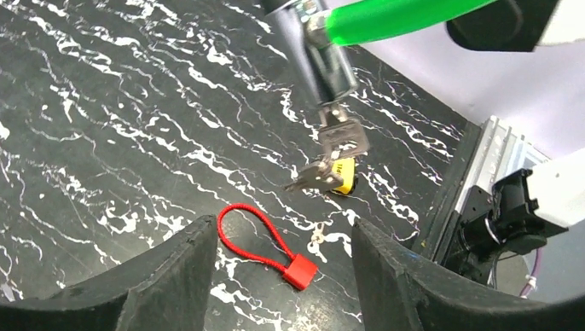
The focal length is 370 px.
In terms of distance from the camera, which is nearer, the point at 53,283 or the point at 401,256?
the point at 401,256

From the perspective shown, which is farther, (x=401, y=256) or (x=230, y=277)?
(x=230, y=277)

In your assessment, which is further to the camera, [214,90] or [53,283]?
[214,90]

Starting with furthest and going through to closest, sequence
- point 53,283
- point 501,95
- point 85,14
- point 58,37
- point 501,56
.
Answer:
point 501,95 → point 501,56 → point 85,14 → point 58,37 → point 53,283

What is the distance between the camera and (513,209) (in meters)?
0.442

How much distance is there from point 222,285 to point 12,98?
356 millimetres

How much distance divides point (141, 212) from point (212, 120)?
169 millimetres

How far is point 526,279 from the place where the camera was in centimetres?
55.6

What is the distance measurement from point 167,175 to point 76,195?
4.18 inches

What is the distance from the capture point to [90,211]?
0.420 metres

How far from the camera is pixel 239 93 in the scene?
1.884ft

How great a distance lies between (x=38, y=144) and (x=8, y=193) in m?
0.069

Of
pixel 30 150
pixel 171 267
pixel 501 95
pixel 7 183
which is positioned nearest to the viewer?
pixel 171 267

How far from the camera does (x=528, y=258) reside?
0.576 meters

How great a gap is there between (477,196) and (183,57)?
1.720ft

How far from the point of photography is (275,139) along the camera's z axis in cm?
55.1

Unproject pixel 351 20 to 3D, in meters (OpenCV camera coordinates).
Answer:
(0.016, -0.040, 0.103)

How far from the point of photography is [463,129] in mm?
692

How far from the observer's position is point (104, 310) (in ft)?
0.189

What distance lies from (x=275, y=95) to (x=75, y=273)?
36.9cm

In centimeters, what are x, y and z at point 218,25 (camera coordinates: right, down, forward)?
(-12.6, -23.9, 63.7)

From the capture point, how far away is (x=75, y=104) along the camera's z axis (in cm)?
48.2

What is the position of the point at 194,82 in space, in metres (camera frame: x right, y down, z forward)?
(-0.147, -0.125, 0.560)
